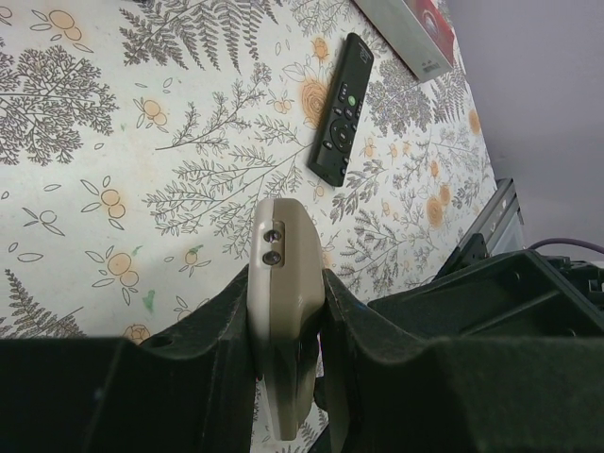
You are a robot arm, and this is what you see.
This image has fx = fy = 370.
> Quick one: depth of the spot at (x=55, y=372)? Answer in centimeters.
3.2 centimeters
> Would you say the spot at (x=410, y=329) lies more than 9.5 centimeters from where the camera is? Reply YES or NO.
YES
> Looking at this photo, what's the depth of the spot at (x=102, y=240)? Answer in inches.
7.7 inches
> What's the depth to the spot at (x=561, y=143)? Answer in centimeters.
57.9 centimeters
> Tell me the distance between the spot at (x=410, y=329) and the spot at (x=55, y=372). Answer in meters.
0.127 meters
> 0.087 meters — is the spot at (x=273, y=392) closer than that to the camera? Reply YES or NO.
NO
